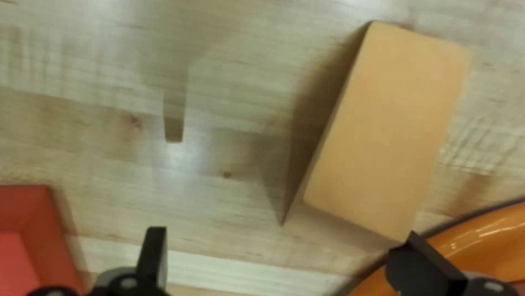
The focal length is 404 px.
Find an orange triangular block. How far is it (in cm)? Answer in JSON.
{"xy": [386, 133], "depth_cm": 13.6}
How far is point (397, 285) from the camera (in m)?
0.153
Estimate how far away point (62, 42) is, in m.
0.156
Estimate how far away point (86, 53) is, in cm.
15.8
